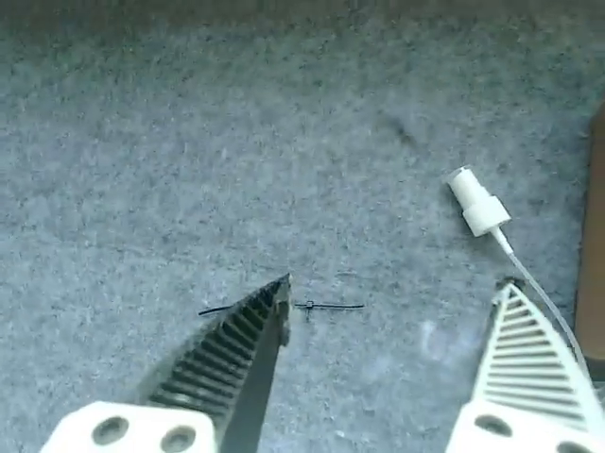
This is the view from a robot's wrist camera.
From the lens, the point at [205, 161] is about 12.1 inches away.
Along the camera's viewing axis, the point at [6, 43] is 14.2 inches out.
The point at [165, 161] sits 12.3 inches from the camera.
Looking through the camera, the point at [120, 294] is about 11.7 inches away.
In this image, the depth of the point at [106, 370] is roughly 11.4 inches.
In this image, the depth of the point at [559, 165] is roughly 10.4 inches.
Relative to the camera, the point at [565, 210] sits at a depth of 10.2 inches.
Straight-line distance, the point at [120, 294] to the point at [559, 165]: 11.8 inches.
